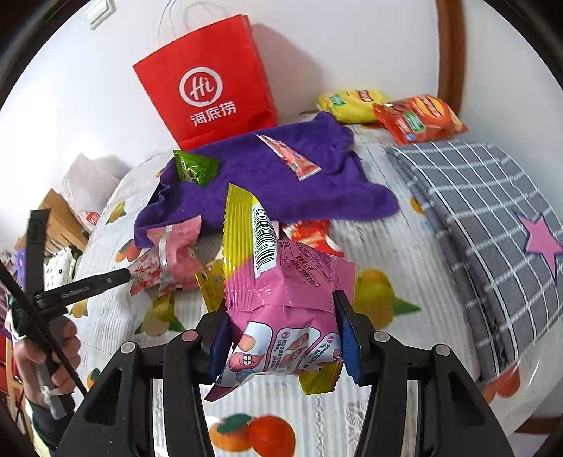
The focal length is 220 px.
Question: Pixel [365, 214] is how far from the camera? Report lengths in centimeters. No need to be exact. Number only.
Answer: 24

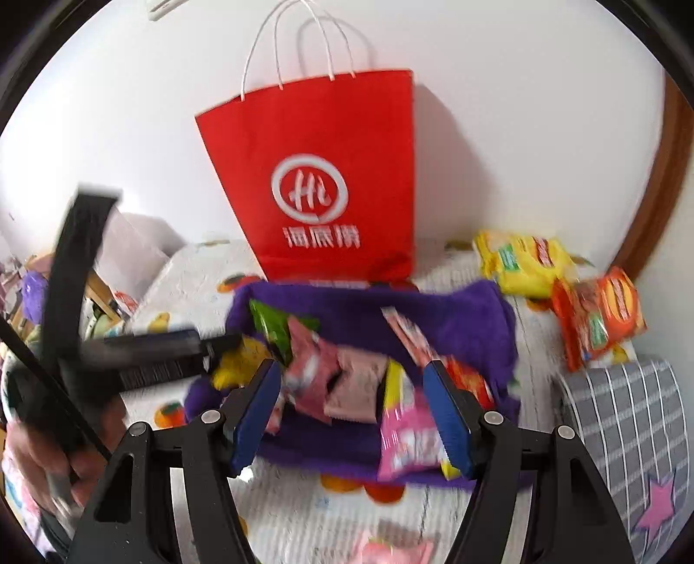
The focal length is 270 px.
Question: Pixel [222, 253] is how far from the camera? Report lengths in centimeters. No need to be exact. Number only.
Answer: 48

